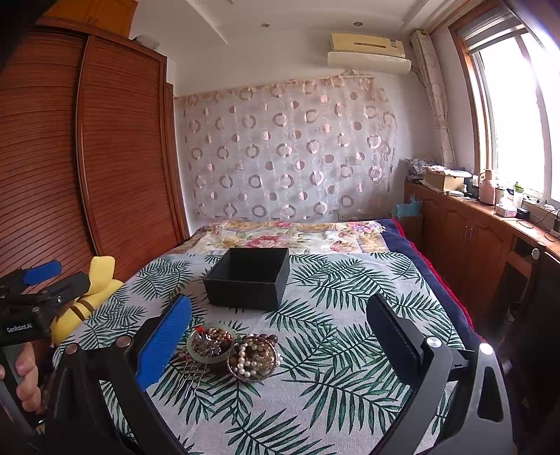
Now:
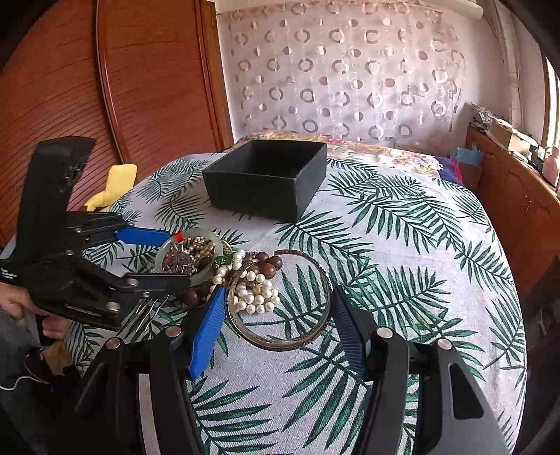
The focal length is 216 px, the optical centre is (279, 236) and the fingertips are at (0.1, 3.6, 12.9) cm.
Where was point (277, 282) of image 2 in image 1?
[277, 349]
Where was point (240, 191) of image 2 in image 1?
[235, 293]
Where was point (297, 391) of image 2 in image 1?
[310, 404]
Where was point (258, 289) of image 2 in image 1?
[266, 355]
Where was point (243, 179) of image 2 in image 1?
[236, 285]
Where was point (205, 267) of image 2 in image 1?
[229, 347]
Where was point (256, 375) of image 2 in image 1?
[282, 402]
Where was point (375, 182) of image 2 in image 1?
[327, 269]
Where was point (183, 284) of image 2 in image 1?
[216, 361]
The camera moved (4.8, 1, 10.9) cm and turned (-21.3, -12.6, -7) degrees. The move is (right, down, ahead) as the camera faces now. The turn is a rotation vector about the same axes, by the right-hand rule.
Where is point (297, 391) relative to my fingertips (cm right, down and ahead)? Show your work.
Same point in image 1: (310, 404)
Lens distortion: too large to triangulate
Depth by eye ≈ 11.3 cm
Right of the camera ≈ 1.2 cm
Down from the camera ≈ 10.1 cm
From the fingertips = (right, down, depth) − fingertips = (1.2, 10.1, 11.3) − (0.1, 3.6, 12.9) = (1.1, 6.5, -1.6) cm
Between the fingers? no
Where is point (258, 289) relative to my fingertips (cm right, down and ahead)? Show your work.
Same point in image 1: (266, 355)
Lens distortion: significant, but it mostly cancels in the depth
Without the rotation = (266, 355) rotated by (21.3, 12.6, 7) degrees = (305, 266)
Shift in x = 305 − 258 = 47 px
Pixels from centre = 305 − 279 = 26 px
Depth = (focal length × move right − pixels from centre × move ahead) / shift = (216 × 4.8 − 26 × 10.9) / 47 = (1036.8 − 283.4) / 47 = 753.4 / 47 = 16.0 cm
Right of the camera ≈ -1.6 cm
Down from the camera ≈ 4.1 cm
From the fingertips = (right, down, depth) − fingertips = (-1.6, 4.1, 16.0) − (0.1, 3.6, 12.9) = (-1.7, 0.5, 3.1) cm
Between the fingers? no
